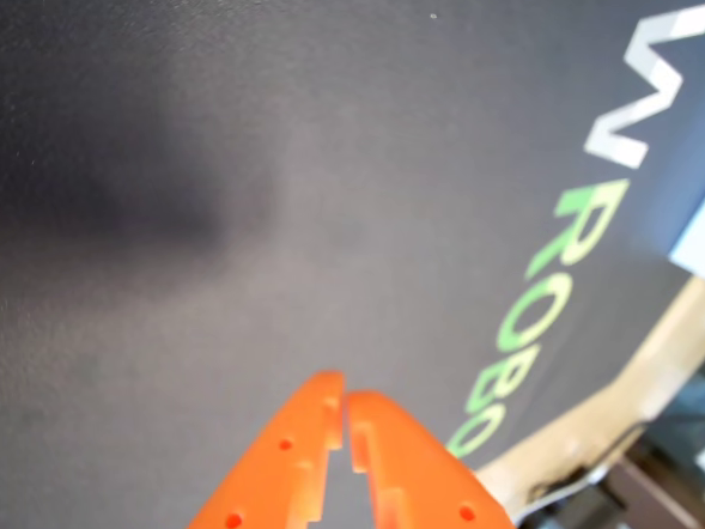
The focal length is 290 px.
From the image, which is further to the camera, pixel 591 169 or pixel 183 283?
pixel 591 169

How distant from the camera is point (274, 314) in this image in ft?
0.52

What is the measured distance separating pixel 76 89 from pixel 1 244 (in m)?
0.06

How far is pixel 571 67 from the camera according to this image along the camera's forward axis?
18.8cm

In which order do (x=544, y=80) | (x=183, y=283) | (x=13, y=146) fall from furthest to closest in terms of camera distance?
(x=544, y=80) → (x=183, y=283) → (x=13, y=146)

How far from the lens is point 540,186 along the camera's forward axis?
0.23 metres

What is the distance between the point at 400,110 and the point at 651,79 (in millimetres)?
236

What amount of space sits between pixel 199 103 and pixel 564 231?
0.29 m

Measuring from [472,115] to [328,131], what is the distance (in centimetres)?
8.7

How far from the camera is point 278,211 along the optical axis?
13.4 cm

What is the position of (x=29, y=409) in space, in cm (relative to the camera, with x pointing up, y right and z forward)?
(-6.3, -14.0, 11.7)

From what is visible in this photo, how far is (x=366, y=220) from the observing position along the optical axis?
0.531 feet

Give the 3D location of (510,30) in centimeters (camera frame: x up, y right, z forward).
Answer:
(12.0, 8.0, 15.5)

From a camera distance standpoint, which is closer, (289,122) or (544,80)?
(289,122)

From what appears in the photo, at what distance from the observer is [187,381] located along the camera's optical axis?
150 mm

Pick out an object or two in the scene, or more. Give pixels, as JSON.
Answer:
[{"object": "green lettering", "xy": [523, 324]}]

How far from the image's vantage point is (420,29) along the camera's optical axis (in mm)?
131

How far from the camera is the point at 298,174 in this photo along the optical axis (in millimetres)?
132
